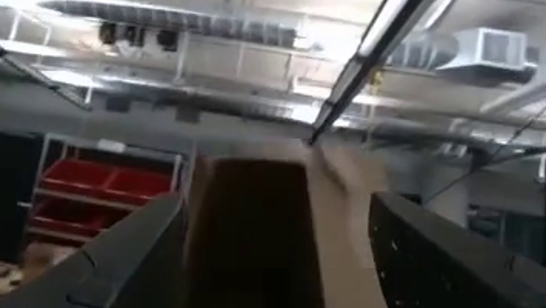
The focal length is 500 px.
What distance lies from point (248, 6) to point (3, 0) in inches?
71.32

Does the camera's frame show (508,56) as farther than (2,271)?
Yes

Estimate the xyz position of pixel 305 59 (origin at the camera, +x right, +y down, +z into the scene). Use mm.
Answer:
(278, -838, 4389)

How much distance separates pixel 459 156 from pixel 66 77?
3967 millimetres

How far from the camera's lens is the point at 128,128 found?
14.986 ft

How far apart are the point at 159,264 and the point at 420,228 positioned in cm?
4.5

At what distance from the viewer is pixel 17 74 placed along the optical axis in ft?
14.54

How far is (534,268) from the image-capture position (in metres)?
0.07

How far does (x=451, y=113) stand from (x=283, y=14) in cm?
207.2

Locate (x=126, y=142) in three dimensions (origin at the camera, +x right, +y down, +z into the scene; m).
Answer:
(-1.341, -0.108, 4.485)

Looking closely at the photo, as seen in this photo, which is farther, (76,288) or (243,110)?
(243,110)

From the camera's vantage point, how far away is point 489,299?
0.224ft

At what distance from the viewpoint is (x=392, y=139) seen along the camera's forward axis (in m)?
5.15

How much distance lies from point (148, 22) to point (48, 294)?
3.92 m

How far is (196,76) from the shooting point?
446.8cm

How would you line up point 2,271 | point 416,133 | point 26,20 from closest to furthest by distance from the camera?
point 2,271
point 26,20
point 416,133

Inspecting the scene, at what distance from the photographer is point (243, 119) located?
191.24 inches

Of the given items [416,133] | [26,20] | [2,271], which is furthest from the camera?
[416,133]

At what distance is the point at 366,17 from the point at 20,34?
2959 mm

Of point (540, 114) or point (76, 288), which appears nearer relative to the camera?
point (76, 288)

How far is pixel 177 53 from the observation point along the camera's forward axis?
4363 mm

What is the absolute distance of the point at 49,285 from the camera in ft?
0.21

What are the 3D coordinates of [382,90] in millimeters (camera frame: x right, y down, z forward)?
(988, -588, 4593)
